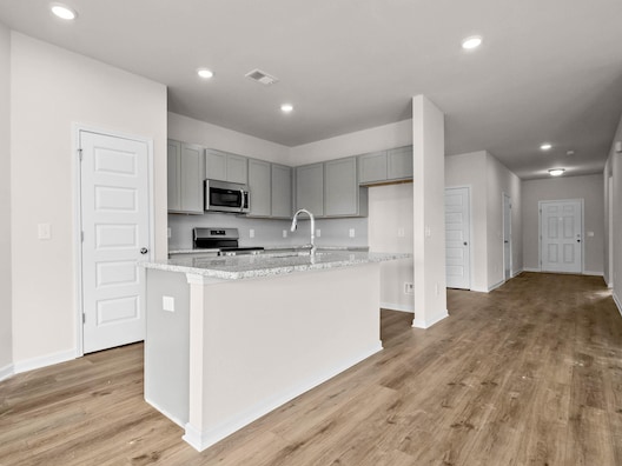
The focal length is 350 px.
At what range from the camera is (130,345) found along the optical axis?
330 cm

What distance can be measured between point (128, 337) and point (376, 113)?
395 cm

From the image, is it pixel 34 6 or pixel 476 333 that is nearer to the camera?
pixel 34 6

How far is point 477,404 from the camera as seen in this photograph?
7.72 feet

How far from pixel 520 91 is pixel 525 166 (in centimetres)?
496

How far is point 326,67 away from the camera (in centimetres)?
339

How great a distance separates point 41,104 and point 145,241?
144 cm

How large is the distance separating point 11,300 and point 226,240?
2.77 meters

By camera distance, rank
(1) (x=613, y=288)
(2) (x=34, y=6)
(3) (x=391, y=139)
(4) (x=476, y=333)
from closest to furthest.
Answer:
(2) (x=34, y=6)
(4) (x=476, y=333)
(3) (x=391, y=139)
(1) (x=613, y=288)

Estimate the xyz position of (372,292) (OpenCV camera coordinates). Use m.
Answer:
(0.56, 0.55, 3.28)

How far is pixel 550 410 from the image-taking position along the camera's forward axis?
2.29m

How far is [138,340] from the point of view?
3389 millimetres

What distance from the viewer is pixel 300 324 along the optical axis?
2445 mm

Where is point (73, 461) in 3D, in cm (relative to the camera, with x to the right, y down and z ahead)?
(-115, 110, 163)

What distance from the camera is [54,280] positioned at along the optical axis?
111 inches

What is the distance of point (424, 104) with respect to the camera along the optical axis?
418cm

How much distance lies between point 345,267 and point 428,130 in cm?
234

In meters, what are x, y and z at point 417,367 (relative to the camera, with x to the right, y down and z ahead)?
(0.87, 1.12, 2.96)

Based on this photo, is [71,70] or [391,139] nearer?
[71,70]

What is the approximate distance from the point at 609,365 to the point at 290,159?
16.5 ft

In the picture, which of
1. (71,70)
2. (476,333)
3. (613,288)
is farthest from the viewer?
(613,288)

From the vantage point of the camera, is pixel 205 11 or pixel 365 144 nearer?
pixel 205 11

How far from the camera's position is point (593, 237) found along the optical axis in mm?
9356
